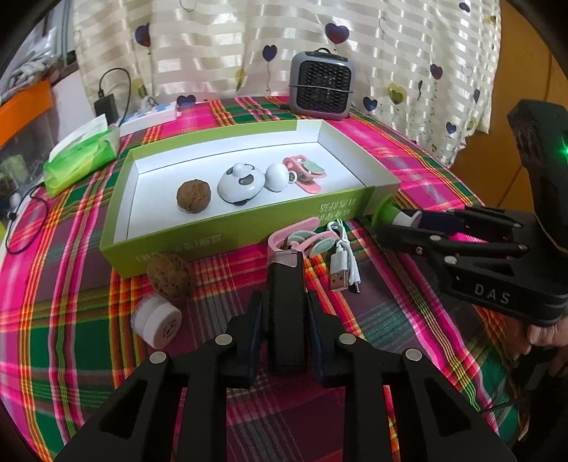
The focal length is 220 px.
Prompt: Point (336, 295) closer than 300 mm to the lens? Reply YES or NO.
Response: YES

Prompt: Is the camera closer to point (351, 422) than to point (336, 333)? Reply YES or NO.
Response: YES

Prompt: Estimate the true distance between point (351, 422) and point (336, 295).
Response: About 97 mm, straight-line.

